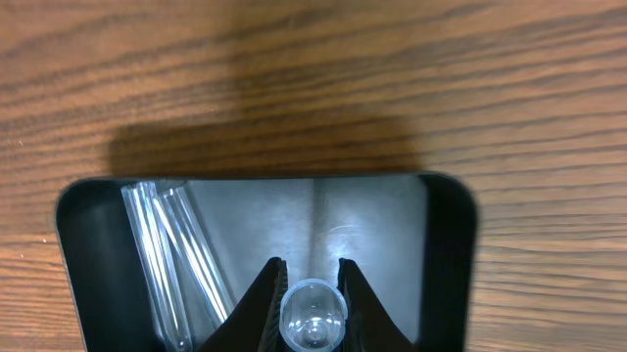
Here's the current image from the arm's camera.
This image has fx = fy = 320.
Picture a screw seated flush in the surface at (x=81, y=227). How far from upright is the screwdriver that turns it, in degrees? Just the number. 79
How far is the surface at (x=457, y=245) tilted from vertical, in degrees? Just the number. 11
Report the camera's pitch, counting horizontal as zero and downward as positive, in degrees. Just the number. 77
